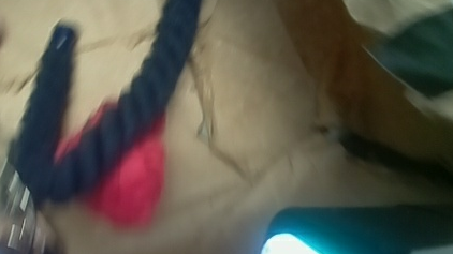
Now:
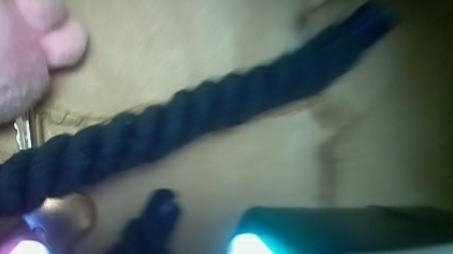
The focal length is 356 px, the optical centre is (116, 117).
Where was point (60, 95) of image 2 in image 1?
out of view
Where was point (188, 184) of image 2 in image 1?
[101, 108]
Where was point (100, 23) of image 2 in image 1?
[4, 10]
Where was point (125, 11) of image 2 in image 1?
out of view
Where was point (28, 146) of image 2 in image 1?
out of view
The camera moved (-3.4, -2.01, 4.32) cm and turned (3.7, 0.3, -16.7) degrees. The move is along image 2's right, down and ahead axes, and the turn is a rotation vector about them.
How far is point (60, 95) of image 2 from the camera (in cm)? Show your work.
In image 1: out of view, so can't triangulate
Depth by eye ≈ 13.1 cm
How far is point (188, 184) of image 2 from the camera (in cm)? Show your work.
In image 1: (101, 108)
Lens distortion: small
Corrected for the turn = (101, 108) rotated by (-3.7, -0.3, 16.7) degrees = (99, 126)
Disparity in x = 99 − 188 = -89 px
Pixels from centre = 99 − 116 = -17 px
Depth = (focal length × move right − pixels from centre × move ahead) ÷ disparity = (356 × (-3.4) − (-17) × 4.32) ÷ (-89) = (-1210.4 − (-73.44)) ÷ (-89) = -1136.96 ÷ (-89) = 12.8 cm
